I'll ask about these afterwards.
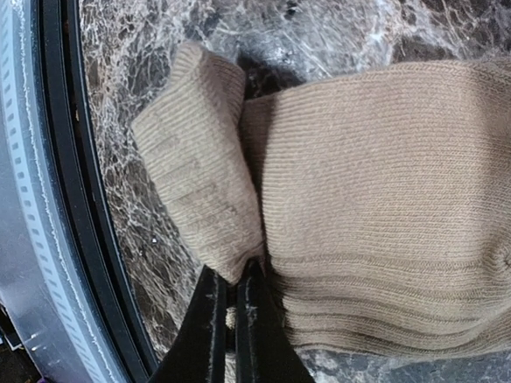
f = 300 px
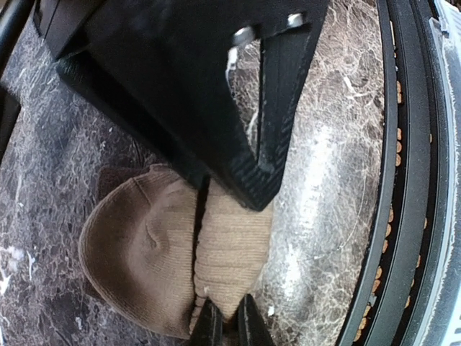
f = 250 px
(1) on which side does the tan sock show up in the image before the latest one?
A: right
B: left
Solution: A
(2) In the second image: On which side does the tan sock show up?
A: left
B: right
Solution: A
